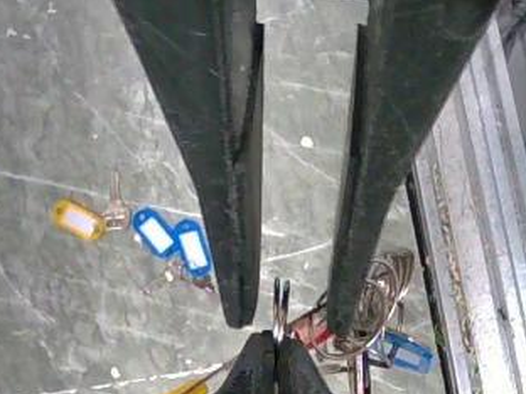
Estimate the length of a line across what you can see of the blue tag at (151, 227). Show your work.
Physical size ≈ 4.8 cm
Edges: (137, 211), (173, 253)
Apparent size = √((173 − 137)² + (253 − 211)²) = 55 px
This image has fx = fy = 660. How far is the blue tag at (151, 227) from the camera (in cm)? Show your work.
Depth = focal length × physical size ÷ apparent size = 660 × 4.8 ÷ 55 = 57.6 cm
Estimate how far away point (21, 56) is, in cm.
58.4
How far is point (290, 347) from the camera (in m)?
0.139
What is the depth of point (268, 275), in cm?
53.3
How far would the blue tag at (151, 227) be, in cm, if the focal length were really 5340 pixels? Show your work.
Depth = focal length × physical size ÷ apparent size = 5340 × 4.8 ÷ 55 = 466.0 cm
